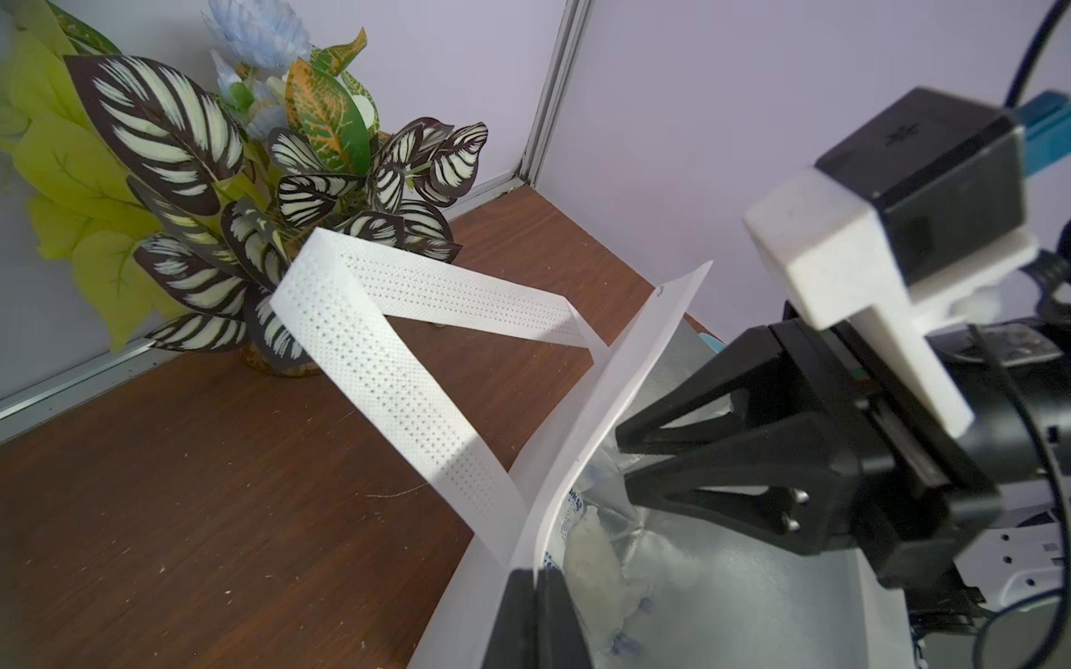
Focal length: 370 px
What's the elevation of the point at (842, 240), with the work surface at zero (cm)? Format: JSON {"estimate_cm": 37.6}
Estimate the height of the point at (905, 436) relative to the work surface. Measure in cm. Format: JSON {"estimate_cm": 33.6}
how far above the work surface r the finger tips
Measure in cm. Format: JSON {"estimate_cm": 30.7}
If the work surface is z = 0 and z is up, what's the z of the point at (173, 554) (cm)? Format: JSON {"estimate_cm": 0.0}
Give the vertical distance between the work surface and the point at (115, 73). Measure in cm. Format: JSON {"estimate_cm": 29.5}
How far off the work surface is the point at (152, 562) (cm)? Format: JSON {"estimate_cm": 0.0}
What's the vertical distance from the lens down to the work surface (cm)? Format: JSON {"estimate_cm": 40.9}
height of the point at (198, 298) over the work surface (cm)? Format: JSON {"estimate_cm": 23.6}
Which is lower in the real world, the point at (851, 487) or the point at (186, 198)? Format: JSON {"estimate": "point at (186, 198)"}
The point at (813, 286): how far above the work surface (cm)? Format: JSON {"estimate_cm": 36.6}
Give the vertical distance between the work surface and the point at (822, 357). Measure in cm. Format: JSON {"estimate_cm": 32.8}
